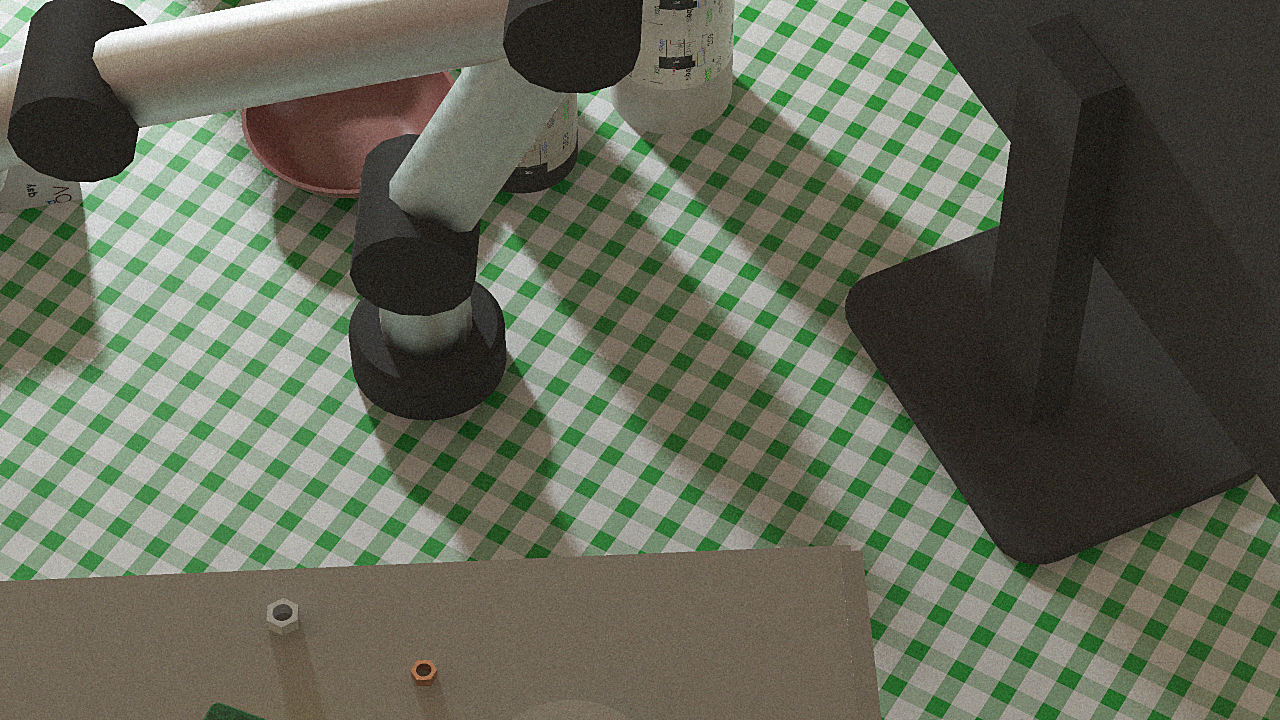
Going straight from the nut at <280, 609> to the monitor at <1167, 218> covers 1.7 feet.
The scene depth at the nut at <280, 609> is 4.4 feet.
Of point <1019, 89> and point <914, 217>, the one in front from the camera's view is point <1019, 89>.
Of point <221, 685> and the monitor at <1167, 218>, the one in front from the camera's view is point <221, 685>.
The distance between the camera and point <66, 125> comes out to 5.5 feet.
The photo places point <1136, 436> at a depth of 5.9 feet.
